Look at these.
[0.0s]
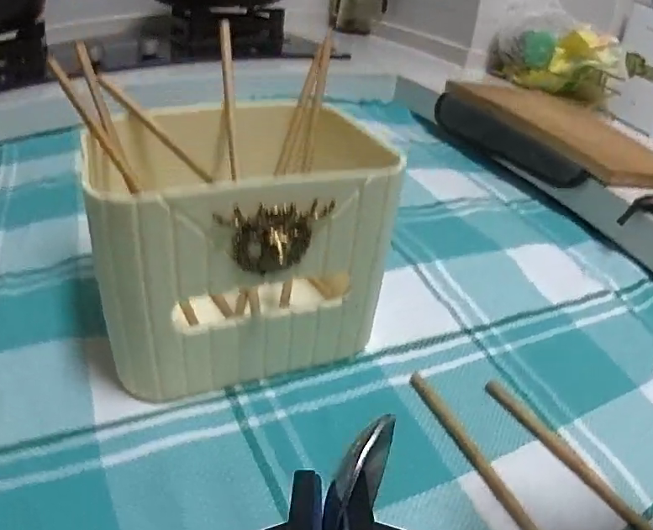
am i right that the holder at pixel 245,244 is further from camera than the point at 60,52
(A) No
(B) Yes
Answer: A
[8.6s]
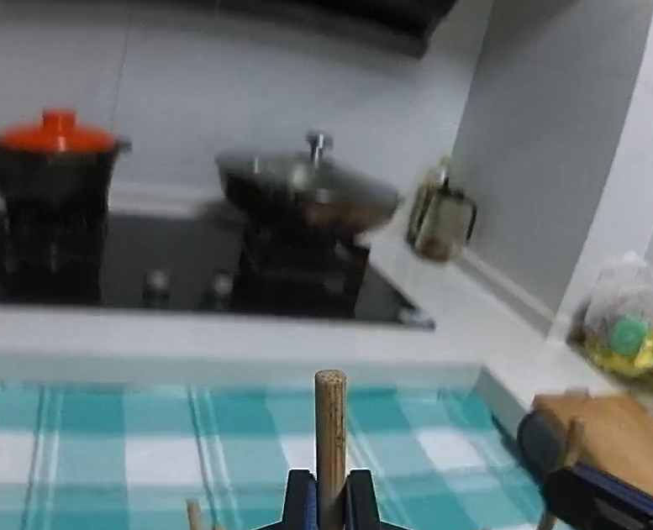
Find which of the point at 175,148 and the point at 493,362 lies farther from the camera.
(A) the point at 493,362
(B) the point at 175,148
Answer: B
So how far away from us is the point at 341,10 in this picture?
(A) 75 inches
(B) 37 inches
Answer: B
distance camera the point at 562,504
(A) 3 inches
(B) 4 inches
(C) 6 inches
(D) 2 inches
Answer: C
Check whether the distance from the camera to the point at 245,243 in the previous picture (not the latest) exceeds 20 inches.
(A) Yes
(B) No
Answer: B
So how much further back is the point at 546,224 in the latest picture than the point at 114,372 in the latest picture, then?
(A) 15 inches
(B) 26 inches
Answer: A
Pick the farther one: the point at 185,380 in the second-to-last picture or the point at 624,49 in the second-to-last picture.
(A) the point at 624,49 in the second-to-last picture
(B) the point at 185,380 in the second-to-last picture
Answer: A
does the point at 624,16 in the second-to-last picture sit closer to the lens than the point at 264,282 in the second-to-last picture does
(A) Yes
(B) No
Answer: B
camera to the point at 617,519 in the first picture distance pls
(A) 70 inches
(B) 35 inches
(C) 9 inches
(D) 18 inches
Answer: C
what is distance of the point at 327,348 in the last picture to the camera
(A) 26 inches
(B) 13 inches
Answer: A
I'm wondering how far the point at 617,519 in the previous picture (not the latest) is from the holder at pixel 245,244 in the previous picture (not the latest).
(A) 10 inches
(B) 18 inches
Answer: A
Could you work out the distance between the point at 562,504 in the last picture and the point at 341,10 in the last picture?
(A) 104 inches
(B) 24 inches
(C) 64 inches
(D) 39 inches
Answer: D
